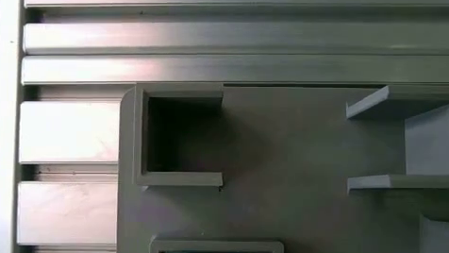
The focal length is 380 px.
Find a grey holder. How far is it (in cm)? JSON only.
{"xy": [437, 113], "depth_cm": 15.1}
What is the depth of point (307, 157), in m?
0.176
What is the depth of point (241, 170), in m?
0.176
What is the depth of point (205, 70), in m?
0.185
